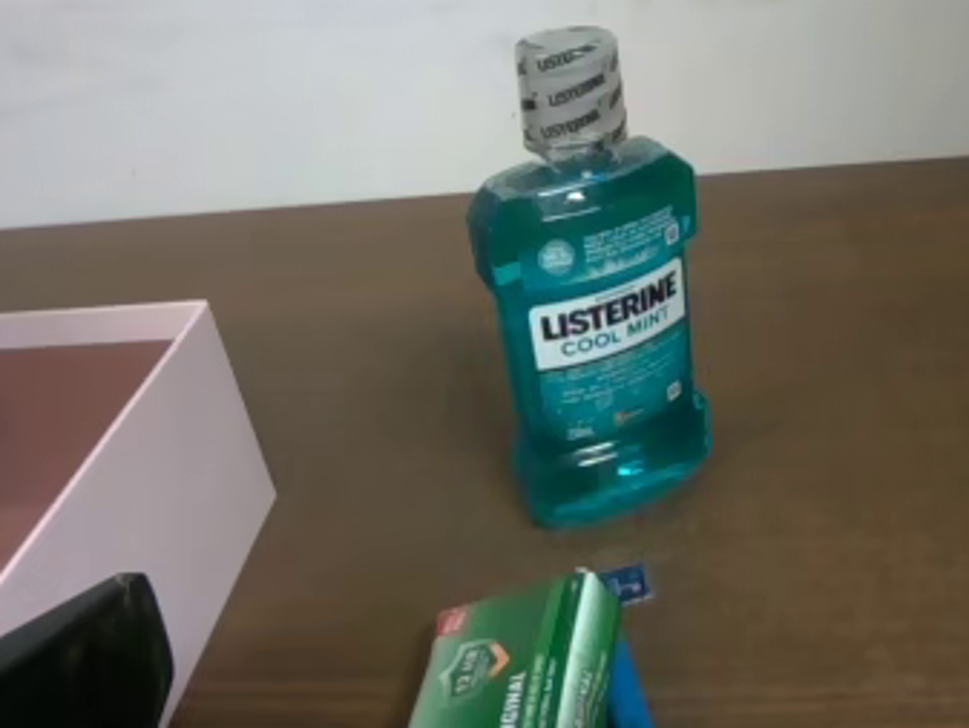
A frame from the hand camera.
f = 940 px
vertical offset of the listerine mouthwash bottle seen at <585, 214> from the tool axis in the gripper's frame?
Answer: 30 mm down
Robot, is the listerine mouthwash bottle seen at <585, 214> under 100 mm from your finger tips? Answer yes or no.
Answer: no
